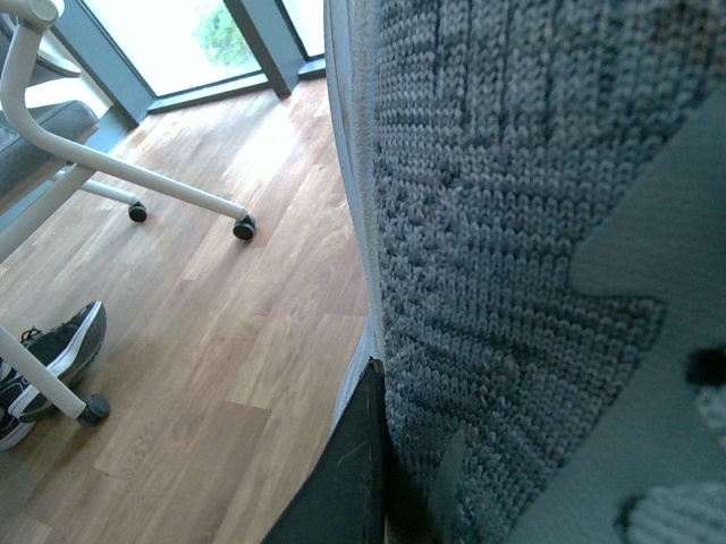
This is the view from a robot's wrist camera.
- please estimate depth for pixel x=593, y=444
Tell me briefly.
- Maybe 6.1 cm.
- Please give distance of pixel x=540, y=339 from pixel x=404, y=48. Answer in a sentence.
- That's roughly 4.8 cm.
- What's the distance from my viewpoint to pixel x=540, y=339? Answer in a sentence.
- Its depth is about 6.2 cm.
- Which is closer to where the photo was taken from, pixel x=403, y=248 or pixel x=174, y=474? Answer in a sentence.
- Pixel x=403, y=248 is closest.
